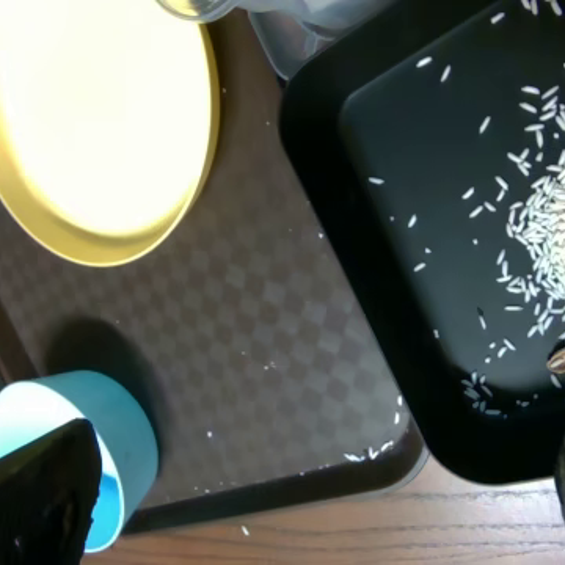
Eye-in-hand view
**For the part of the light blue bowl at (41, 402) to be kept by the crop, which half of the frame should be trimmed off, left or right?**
Right

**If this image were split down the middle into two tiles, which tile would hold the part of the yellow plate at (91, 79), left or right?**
Left

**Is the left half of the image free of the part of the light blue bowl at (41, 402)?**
No

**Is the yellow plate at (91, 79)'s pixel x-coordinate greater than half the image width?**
No

